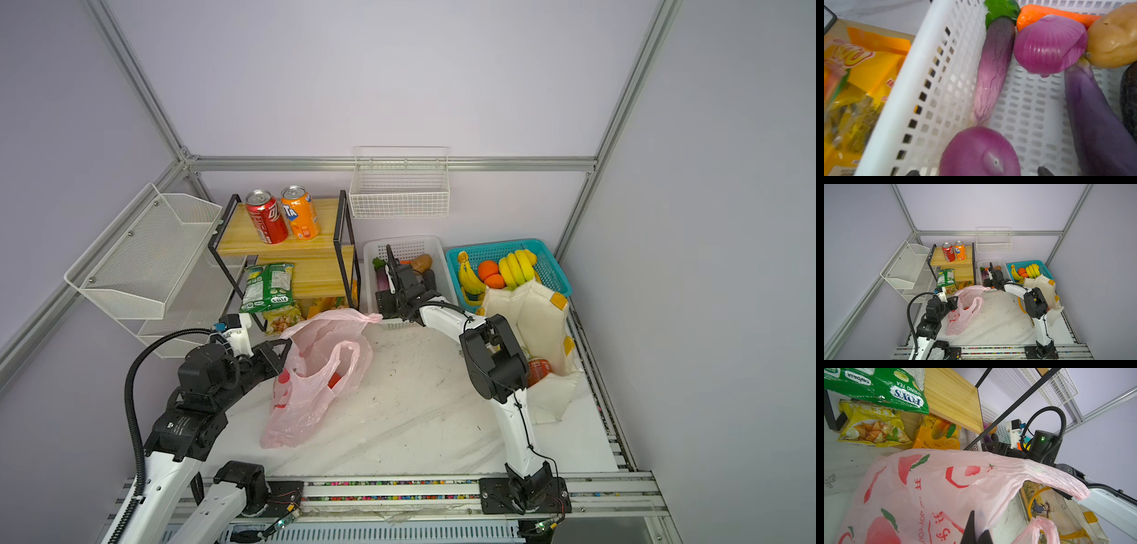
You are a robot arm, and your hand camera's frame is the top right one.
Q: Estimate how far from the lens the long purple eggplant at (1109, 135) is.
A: 12.2 centimetres.
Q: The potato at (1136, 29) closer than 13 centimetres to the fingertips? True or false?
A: False.
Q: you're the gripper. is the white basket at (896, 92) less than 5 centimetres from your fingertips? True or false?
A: False.
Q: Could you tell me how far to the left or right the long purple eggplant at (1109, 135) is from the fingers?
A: Right: 11.2 centimetres.
